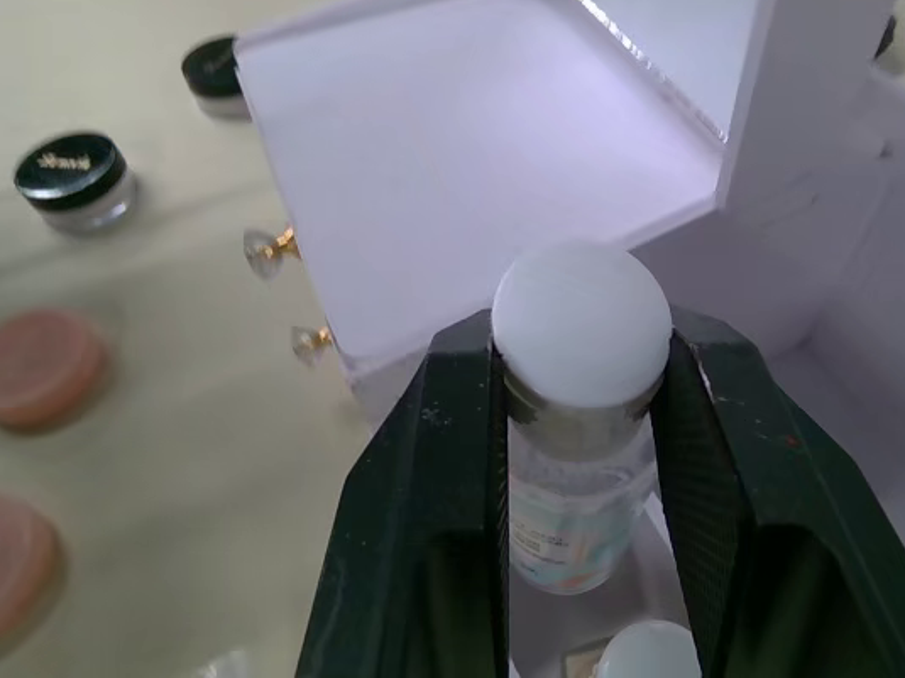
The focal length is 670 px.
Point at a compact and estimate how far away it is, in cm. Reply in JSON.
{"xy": [76, 180], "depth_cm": 35.6}
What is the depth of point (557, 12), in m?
0.263
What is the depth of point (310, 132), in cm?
22.3
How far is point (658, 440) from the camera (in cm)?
8.8
